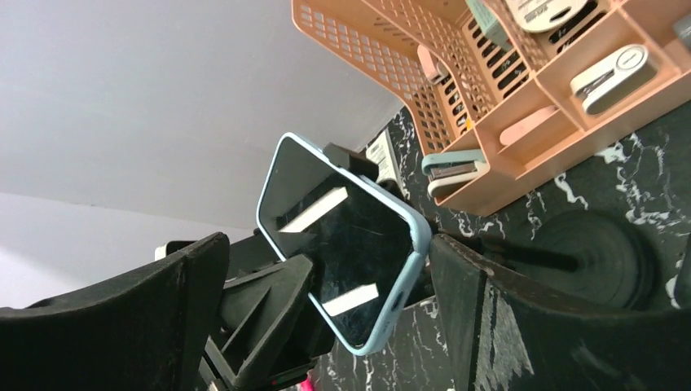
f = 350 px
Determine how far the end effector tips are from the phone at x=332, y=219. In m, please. 0.044 m
